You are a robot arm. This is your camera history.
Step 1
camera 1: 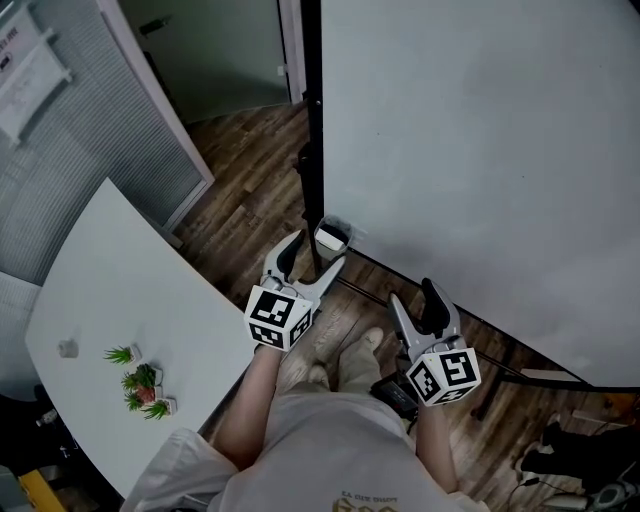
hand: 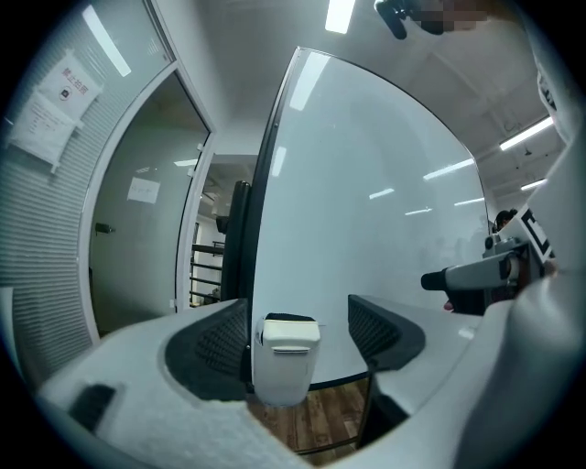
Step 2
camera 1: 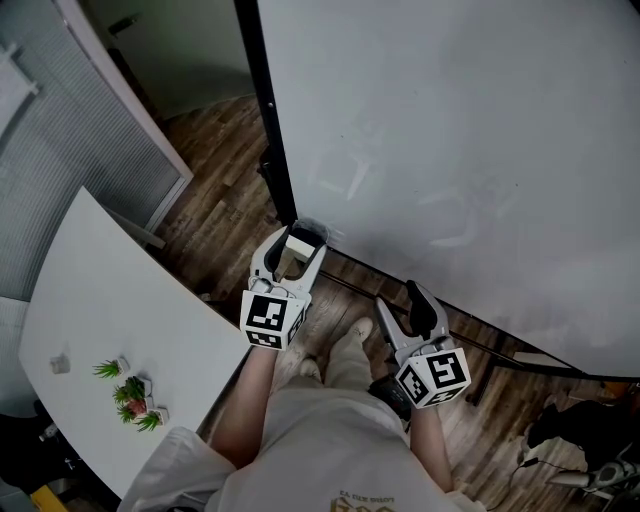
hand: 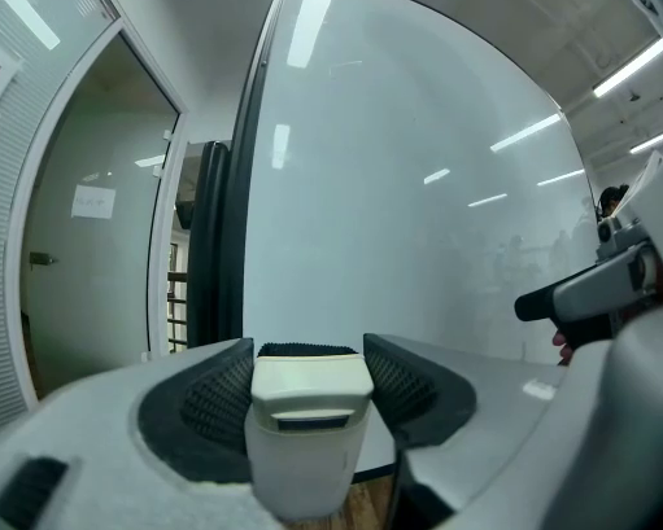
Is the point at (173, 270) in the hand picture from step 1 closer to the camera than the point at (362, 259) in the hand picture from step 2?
no
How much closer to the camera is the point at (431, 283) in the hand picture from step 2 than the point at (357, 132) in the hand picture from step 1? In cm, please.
4.7 cm
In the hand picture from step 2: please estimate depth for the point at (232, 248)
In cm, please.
about 12.8 cm
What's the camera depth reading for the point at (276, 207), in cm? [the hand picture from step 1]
about 18.0 cm
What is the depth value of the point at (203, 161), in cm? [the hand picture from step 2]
about 11.4 cm
